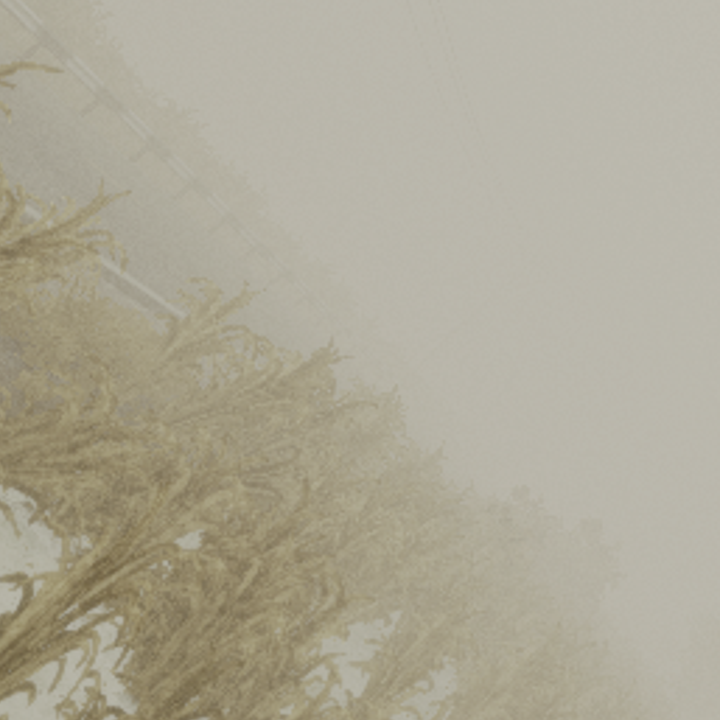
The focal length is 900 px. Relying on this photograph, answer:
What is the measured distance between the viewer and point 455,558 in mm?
12099

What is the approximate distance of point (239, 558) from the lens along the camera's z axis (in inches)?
240

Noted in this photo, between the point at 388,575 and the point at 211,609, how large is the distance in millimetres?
4470

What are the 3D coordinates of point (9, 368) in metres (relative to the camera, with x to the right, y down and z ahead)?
(-2.77, 0.04, 7.50)

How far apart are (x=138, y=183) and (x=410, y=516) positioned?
35.3ft

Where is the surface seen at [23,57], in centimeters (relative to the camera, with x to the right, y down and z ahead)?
(-649, -598, 1791)

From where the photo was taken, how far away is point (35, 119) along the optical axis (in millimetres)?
13940

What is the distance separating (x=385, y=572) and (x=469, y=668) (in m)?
4.45

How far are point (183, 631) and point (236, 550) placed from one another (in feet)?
1.94

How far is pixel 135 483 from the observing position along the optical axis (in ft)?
20.8

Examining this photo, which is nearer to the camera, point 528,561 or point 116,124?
point 528,561

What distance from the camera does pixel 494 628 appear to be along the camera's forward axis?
14.5 metres

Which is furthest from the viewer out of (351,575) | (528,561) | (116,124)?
(116,124)

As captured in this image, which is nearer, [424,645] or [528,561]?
[424,645]

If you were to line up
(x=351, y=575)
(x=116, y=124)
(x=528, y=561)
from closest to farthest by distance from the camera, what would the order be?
1. (x=351, y=575)
2. (x=528, y=561)
3. (x=116, y=124)

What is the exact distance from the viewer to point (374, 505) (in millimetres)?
9917

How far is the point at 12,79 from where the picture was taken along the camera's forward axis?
14743 mm

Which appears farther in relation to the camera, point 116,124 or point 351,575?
point 116,124

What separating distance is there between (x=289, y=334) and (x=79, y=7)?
882 cm

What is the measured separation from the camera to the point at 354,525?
992 centimetres

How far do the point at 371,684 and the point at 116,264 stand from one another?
22.5 feet

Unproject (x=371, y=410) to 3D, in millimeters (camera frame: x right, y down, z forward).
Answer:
(237, 723, 13645)
